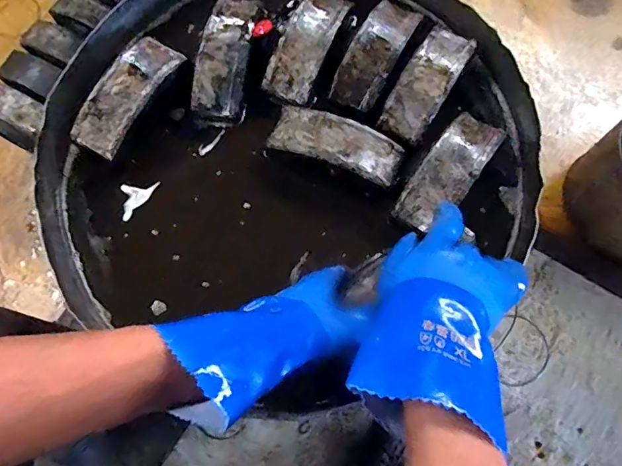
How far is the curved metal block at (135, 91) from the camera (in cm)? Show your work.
Endpoints: (162, 44), (84, 147)
Actual size ~ 15.5 cm
Size in pixels = sqrt((162 - 84)**2 + (147 - 44)**2) = 129 px
Focal length ~ 440 px
Depth = focal length * actual size / size in pixels = 440 * 15.5 / 129 = 52.9 cm
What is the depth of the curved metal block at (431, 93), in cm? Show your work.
Endpoints: (455, 34), (393, 135)
Actual size ~ 14.5 cm
Size in pixels = sqrt((455 - 393)**2 + (135 - 34)**2) = 119 px
Depth = focal length * actual size / size in pixels = 440 * 14.5 / 119 = 53.6 cm
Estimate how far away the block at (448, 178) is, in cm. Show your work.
Endpoints: (483, 123), (411, 226)
Actual size ~ 14.4 cm
Size in pixels = sqrt((483 - 411)**2 + (226 - 123)**2) = 126 px
Depth = focal length * actual size / size in pixels = 440 * 14.4 / 126 = 50.3 cm
